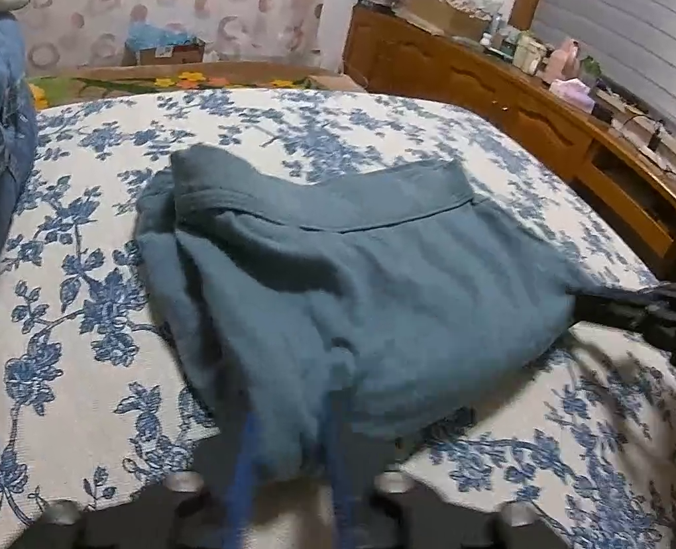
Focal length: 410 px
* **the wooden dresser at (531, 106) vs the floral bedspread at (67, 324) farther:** the wooden dresser
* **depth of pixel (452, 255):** 0.188 m
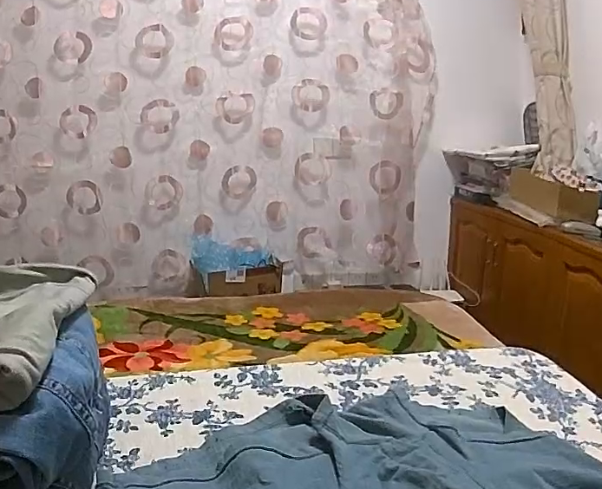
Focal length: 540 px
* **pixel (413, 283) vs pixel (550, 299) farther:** pixel (413, 283)
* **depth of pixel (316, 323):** 1.390 m
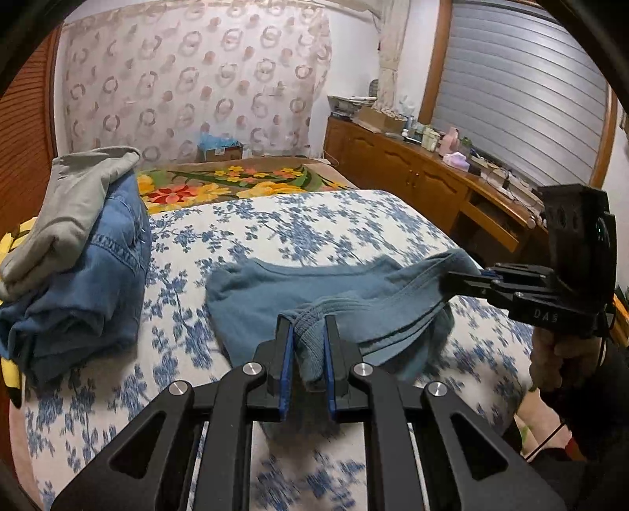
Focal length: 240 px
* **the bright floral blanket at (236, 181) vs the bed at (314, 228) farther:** the bright floral blanket
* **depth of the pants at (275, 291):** 0.223 m
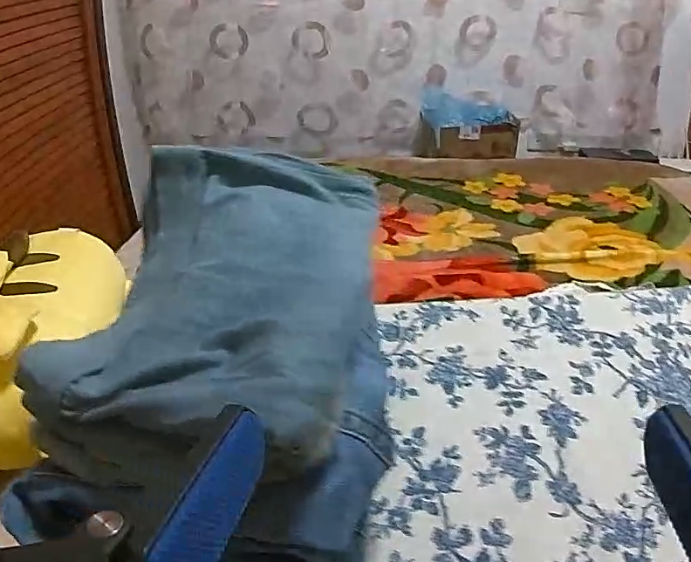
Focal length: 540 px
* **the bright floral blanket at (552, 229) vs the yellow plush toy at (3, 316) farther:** the bright floral blanket
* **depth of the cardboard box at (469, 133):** 1.763 m
